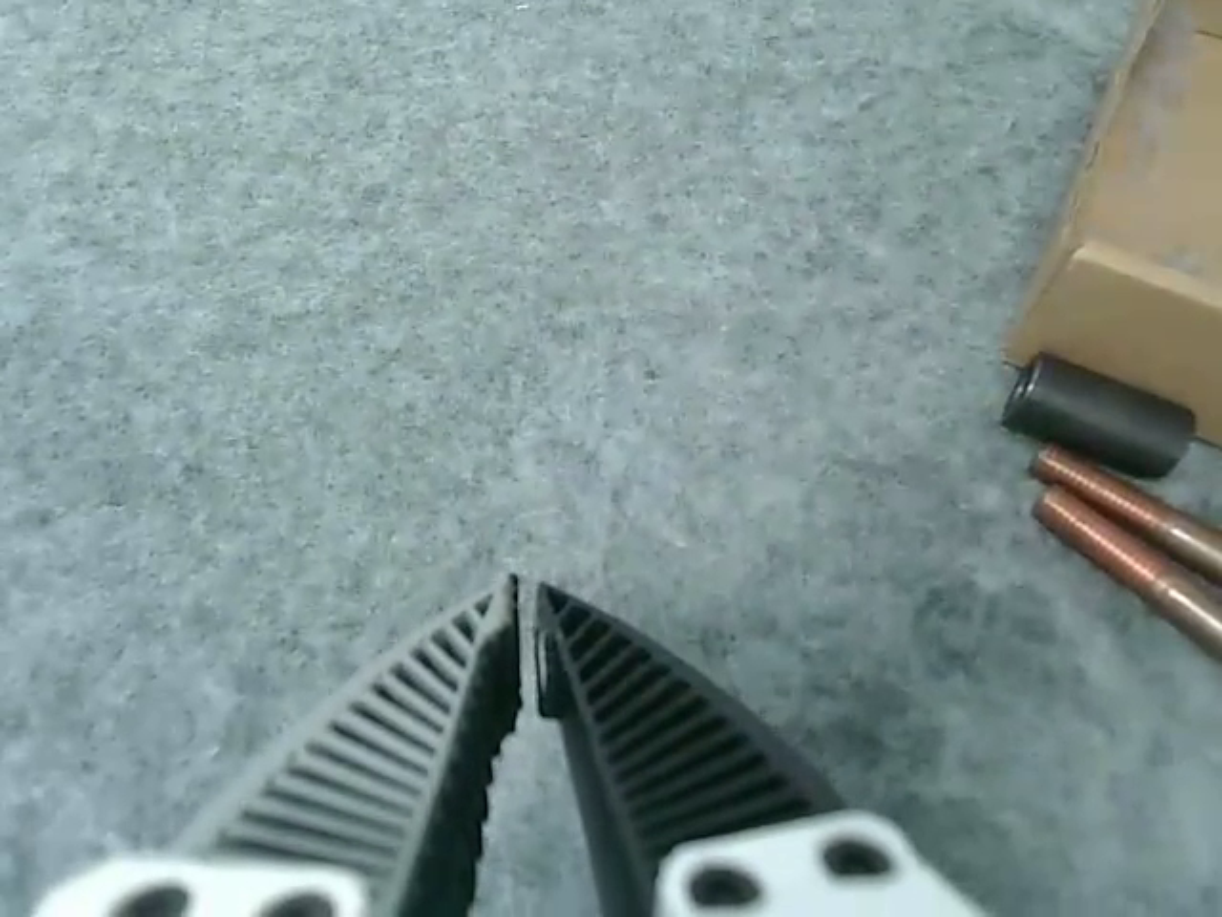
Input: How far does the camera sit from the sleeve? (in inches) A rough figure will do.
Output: 7 inches
